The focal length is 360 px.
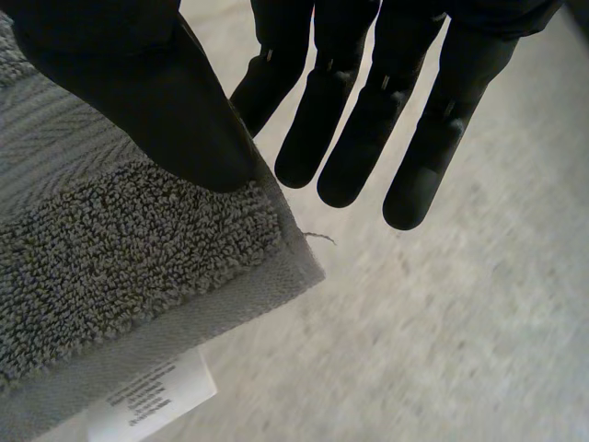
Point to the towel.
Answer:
[111,267]

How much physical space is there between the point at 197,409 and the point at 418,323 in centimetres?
38.0

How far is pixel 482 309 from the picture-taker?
0.675 m

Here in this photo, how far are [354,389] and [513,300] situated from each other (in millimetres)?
380

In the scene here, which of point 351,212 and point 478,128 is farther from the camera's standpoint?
point 478,128

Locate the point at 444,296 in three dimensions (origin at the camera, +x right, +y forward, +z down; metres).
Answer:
(0.277, 0.655, 0.141)

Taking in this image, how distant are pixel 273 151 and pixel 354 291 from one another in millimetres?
266

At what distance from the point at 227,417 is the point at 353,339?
220mm

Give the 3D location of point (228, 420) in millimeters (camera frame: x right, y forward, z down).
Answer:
(-84, 484, 272)

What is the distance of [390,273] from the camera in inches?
24.76

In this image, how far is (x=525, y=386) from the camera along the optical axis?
668mm

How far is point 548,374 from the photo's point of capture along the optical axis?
2.261ft

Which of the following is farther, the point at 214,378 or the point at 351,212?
the point at 351,212

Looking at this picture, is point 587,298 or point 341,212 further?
point 587,298

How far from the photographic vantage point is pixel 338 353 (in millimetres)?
562

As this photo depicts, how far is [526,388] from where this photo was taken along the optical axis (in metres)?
0.667

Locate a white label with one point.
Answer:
(152, 397)

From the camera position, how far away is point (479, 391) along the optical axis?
63.3 cm

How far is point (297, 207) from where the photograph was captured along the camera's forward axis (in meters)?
0.600
